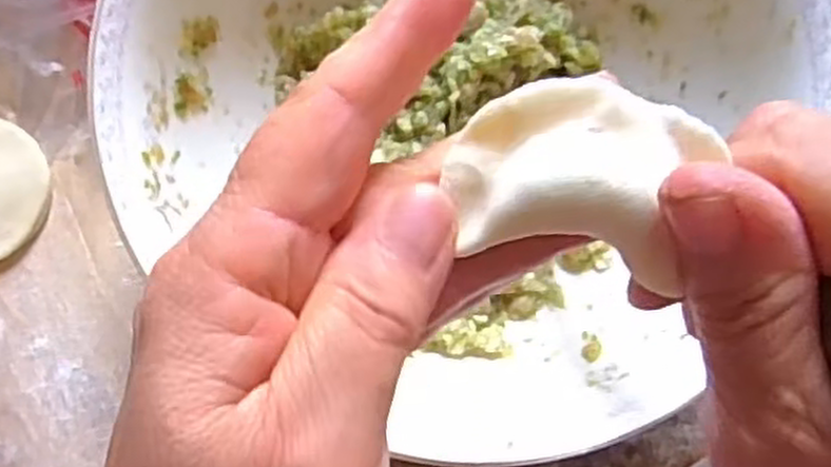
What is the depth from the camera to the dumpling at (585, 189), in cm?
16.1
